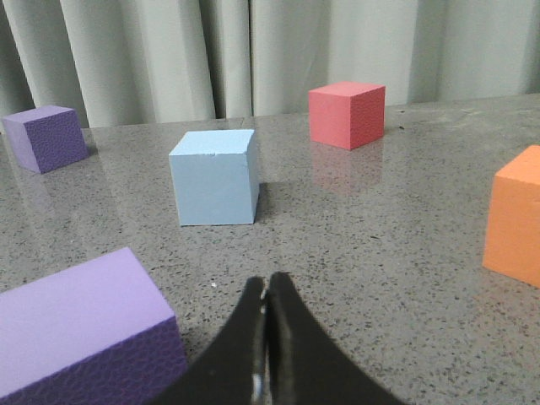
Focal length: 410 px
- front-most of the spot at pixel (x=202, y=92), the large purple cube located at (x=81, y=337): the large purple cube located at (x=81, y=337)
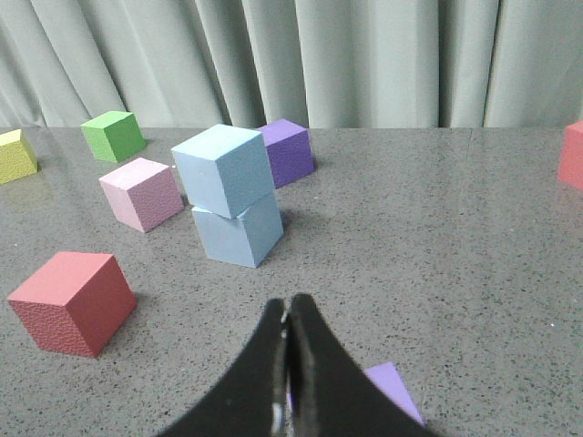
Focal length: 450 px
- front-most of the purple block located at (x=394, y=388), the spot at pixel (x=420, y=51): the purple block located at (x=394, y=388)
